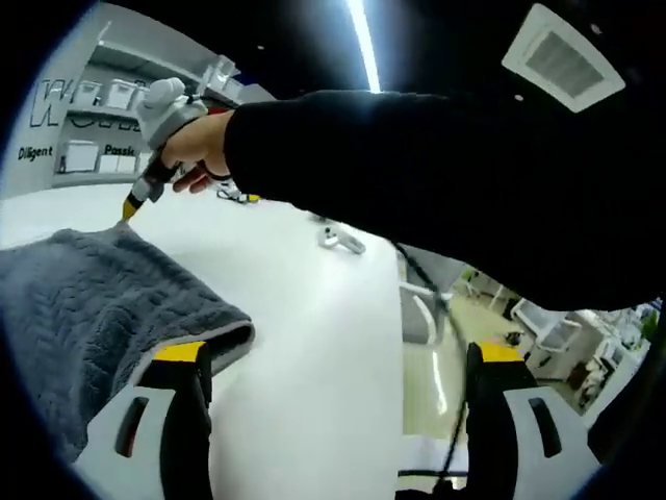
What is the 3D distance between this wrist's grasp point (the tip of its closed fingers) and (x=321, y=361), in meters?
0.071

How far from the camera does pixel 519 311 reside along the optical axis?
46.97 inches

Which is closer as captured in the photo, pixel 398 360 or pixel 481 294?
pixel 398 360

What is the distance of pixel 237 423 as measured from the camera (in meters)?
0.093

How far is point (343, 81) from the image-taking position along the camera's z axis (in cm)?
283.6

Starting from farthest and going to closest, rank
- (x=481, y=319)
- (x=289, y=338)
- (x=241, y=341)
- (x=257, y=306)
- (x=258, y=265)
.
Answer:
(x=481, y=319), (x=258, y=265), (x=257, y=306), (x=289, y=338), (x=241, y=341)

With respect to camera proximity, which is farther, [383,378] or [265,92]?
[265,92]

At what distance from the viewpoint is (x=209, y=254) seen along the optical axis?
310mm

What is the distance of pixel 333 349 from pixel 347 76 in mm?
3729

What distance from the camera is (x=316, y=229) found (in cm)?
75.9

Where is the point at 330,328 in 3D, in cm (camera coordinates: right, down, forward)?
(-0.7, 8.6, 23.1)

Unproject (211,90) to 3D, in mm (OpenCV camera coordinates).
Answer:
(-1398, -1783, 1682)

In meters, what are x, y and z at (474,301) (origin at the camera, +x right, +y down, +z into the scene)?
(2.122, 0.800, 2.874)

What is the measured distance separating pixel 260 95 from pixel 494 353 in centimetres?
427.5

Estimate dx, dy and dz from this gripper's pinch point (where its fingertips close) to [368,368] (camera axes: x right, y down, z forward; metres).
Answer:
(0.032, 0.059, 0.058)

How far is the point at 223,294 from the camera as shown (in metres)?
0.226

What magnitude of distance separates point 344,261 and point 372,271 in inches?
2.50

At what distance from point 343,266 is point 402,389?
31.0 cm

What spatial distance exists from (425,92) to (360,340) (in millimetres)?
3633

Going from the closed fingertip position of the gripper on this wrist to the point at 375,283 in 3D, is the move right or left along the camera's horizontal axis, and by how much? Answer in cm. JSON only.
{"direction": "right", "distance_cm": 7.4}

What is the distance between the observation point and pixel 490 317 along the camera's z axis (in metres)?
2.418

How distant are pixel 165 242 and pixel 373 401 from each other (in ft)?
1.224

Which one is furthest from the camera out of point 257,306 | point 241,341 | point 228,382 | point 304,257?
point 304,257

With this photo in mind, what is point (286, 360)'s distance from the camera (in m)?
0.165

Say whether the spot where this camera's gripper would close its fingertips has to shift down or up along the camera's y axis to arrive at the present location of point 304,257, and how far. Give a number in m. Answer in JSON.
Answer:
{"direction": "up", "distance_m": 0.034}

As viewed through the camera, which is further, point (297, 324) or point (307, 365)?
point (297, 324)

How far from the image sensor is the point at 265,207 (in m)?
0.914
